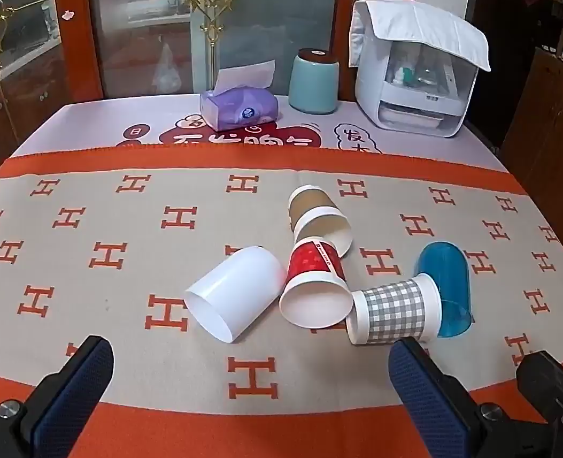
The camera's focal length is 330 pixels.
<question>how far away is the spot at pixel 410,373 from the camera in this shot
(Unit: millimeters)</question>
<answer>roughly 93 millimeters</answer>
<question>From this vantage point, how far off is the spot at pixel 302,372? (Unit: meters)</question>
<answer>roughly 0.295 meters</answer>
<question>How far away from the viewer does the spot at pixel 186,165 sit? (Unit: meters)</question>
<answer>roughly 0.519 meters</answer>
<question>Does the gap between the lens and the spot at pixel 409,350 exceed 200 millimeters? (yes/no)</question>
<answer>no</answer>
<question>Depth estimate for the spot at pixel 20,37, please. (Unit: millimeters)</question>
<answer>roughly 595 millimeters</answer>
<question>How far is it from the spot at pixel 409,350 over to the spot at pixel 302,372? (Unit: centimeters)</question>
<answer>roughly 22.1 centimeters</answer>
